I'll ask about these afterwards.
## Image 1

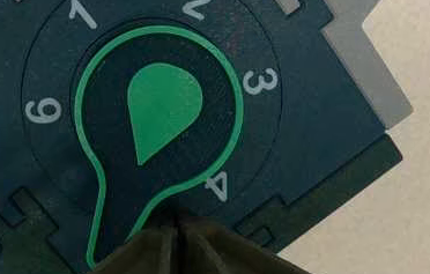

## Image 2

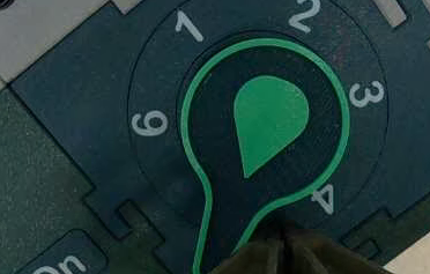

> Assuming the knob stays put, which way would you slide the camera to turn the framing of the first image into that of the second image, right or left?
left
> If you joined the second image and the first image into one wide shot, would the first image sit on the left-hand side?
no
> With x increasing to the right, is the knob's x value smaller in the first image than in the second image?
yes
